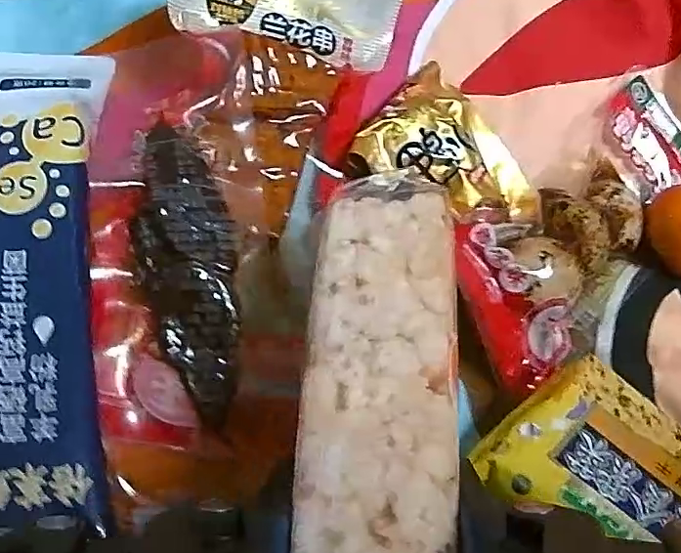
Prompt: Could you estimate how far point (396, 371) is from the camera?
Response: 13.1 cm

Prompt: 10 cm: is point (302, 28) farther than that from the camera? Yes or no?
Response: yes

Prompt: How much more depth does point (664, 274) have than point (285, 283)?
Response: 4.9 cm

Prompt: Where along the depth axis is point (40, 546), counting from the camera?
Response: 8.6 cm

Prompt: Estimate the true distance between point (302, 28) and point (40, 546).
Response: 18.4 cm

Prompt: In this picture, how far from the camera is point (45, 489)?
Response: 14.8 cm

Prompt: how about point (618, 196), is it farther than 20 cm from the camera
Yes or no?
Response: yes

